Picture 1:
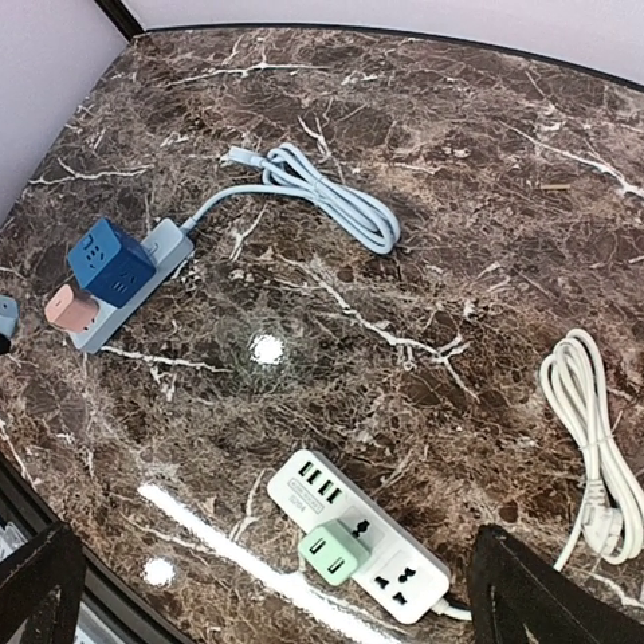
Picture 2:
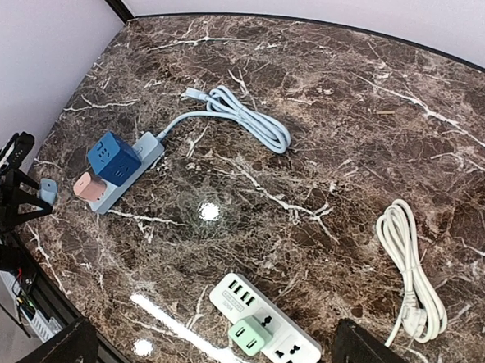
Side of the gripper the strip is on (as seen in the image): left
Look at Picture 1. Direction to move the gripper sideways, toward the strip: left.
